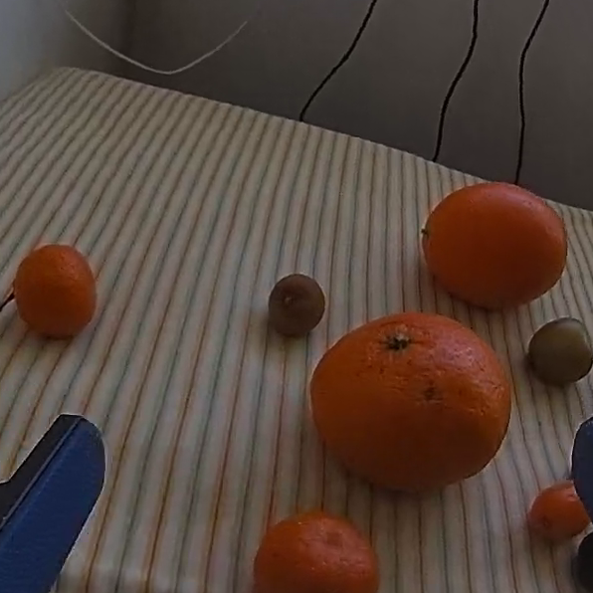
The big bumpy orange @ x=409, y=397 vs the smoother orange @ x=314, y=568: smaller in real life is the smoother orange.
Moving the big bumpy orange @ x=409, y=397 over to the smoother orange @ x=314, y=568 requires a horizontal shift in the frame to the left.
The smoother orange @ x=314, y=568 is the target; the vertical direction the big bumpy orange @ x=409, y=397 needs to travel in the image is down.
